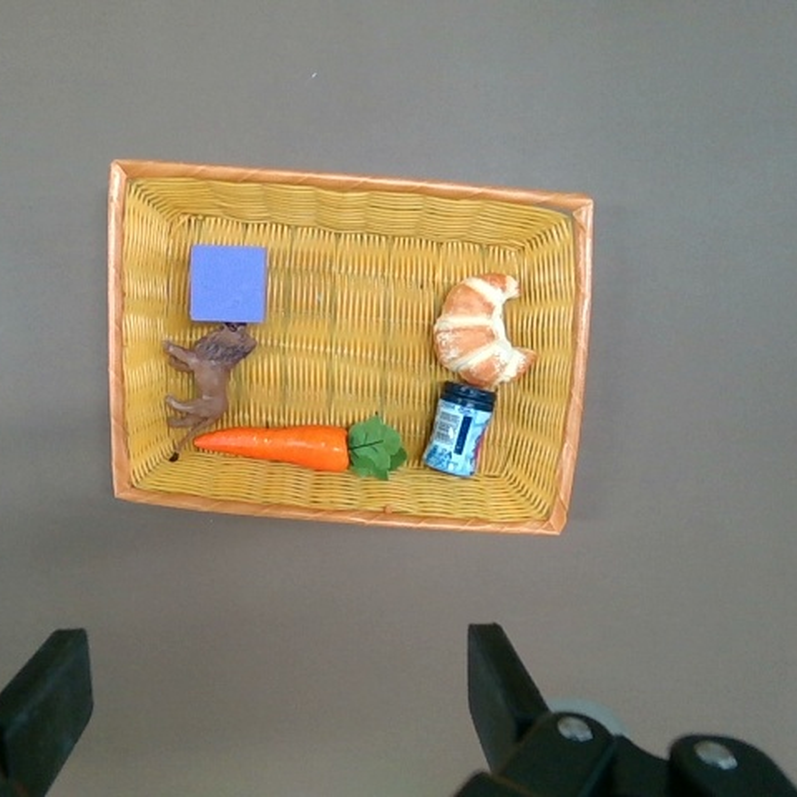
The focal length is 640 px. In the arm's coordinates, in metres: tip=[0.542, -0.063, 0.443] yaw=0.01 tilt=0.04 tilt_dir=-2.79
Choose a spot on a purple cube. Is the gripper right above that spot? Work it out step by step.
Purple cube: at (226, 273)
Where the gripper would land: (324, 405)
Offset right in the picture ≈ -0.075 m
Offset up in the picture ≈ 0.117 m
Picture right, in the arm's axes = (cos(yaw), sin(yaw)) = (cos(0.01), sin(0.01)) = (1.000, 0.010)
Picture up, in the arm's axes = (-sin(yaw), cos(yaw)) = (-0.010, 1.000)
Move = offset right * picture right + offset up * picture up = -0.075 * (1.000, 0.010) + 0.117 * (-0.010, 1.000) = (-0.076, 0.116) m
New position = tip + move = (0.542, -0.063) + (-0.076, 0.116) = (0.466, 0.053) m
Length of the move = sqrt((-0.076)^2 + 0.116^2) = 0.139 m
Lined up (within 0.02 m)? 0.139 >= 0.02, so no
